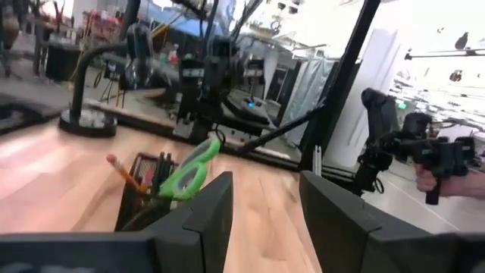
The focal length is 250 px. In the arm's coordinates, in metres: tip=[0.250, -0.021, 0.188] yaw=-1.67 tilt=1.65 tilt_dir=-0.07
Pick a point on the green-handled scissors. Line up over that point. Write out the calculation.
Green-handled scissors: pixel (189, 171)
Where the gripper would land: below the picture
Offset right in the picture ≈ -0.046 m
Offset up in the picture ≈ 0.130 m
Picture right, in the arm's axes = (cos(yaw), sin(yaw)) = (cos(-1.67), sin(-1.67)) = (-0.099, -0.995)
Picture up, in the arm's axes = (-sin(yaw), cos(yaw)) = (0.995, -0.099)
Move = offset right × picture right + offset up × picture up = -0.046 × (-0.099, -0.995) + 0.130 × (0.995, -0.099) = (0.134, 0.033) m
New position = tip + move = (0.250, -0.021) + (0.134, 0.033) = (0.384, 0.012) m
Distance to move = √(0.134² + 0.033²) = 0.138 m
Lined up already (within 0.02 m)? 0.138 ≥ 0.02, so no
